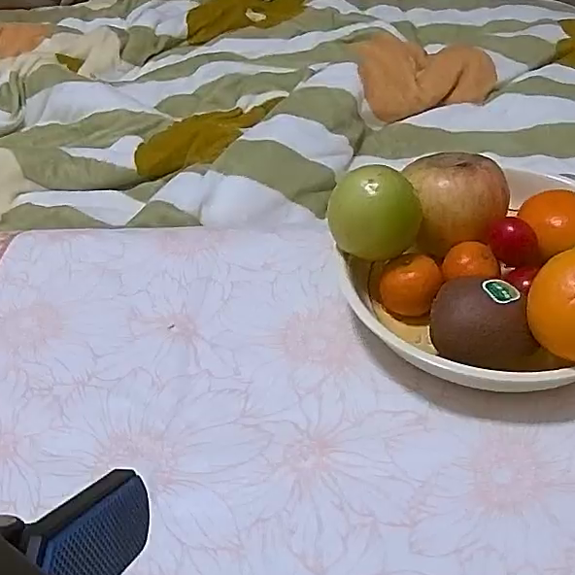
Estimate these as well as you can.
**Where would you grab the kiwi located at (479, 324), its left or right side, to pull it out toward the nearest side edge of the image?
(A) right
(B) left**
A

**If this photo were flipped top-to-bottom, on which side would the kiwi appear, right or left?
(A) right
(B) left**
A

